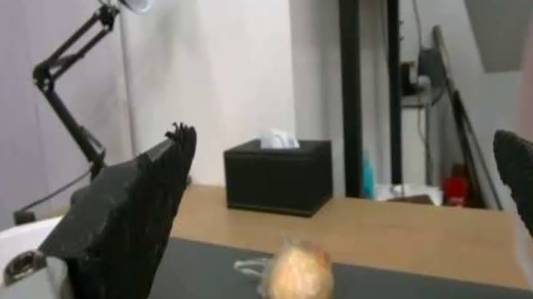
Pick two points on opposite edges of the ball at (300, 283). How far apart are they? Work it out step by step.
Actual size ≈ 8.5 cm
Edges: (262, 277), (334, 289)
Size in the image = √((334 − 262)² + (289 − 277)²) = 73 px
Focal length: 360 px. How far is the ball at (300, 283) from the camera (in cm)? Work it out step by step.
Depth = focal length × actual size / size in the image = 360 × 8.5 / 73 = 41.9 cm
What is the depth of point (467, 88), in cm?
269.7
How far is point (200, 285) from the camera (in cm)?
49.1
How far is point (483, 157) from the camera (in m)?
2.631
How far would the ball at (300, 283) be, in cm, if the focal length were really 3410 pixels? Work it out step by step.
Depth = focal length × actual size / size in the image = 3410 × 8.5 / 73 = 397.1 cm
